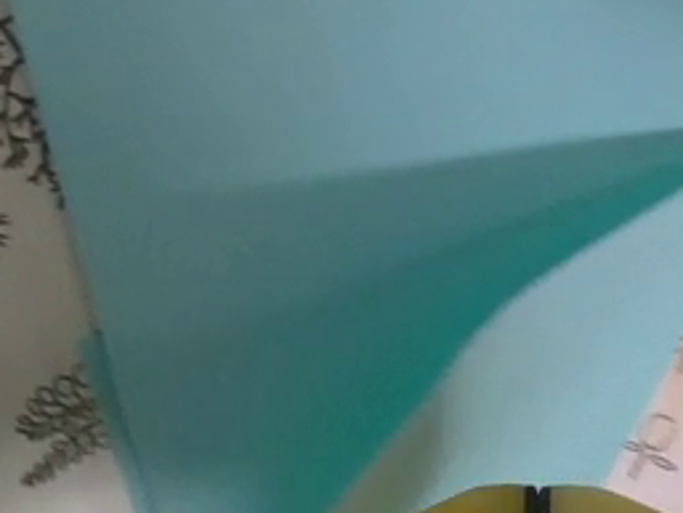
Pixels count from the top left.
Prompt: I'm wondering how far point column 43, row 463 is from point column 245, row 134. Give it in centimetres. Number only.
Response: 4.1

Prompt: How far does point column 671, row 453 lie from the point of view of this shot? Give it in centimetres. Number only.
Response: 15.2

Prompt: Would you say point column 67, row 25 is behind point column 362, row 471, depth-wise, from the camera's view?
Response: no

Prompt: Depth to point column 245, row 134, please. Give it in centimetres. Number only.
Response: 12.0

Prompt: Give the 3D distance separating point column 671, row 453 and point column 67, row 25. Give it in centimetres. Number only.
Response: 10.3

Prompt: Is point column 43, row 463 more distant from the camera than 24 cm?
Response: no

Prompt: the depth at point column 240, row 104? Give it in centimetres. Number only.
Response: 11.9

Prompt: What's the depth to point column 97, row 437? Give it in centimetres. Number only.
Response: 12.1

